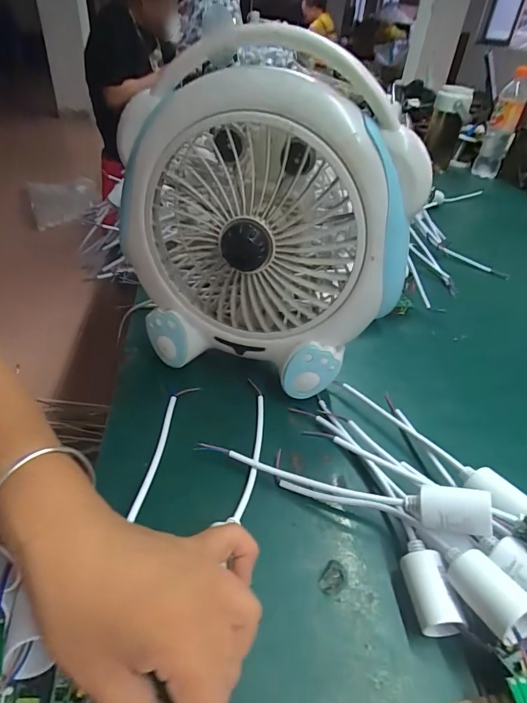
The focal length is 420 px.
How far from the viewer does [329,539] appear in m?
0.302

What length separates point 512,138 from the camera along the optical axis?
0.981 meters

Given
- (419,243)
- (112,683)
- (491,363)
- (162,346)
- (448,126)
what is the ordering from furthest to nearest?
(448,126) → (419,243) → (491,363) → (162,346) → (112,683)

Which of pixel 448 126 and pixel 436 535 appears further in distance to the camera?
pixel 448 126

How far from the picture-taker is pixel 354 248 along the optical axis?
322 mm

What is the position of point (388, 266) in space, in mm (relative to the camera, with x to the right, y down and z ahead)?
(100, -67, 333)

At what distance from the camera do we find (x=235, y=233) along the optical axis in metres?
0.316

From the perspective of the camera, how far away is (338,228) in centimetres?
31.9

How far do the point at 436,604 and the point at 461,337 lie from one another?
1.116 ft

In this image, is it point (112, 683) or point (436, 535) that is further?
point (436, 535)

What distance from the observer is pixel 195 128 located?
313mm

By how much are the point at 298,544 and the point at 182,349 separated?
7.96 inches

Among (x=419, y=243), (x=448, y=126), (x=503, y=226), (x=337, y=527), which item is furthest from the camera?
(x=448, y=126)

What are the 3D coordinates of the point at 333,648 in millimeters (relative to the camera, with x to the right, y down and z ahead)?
(42, 179, 251)

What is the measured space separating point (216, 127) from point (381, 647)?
14.47 inches

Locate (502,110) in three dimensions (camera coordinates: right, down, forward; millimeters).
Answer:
(535, -541, 937)

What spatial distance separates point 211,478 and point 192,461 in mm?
21

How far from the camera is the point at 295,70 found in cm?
28.8

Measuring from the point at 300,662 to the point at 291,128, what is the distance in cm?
34.0

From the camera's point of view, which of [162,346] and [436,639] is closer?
[436,639]

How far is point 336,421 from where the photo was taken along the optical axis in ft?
1.238

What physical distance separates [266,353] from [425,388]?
177 mm

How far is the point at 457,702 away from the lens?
233mm
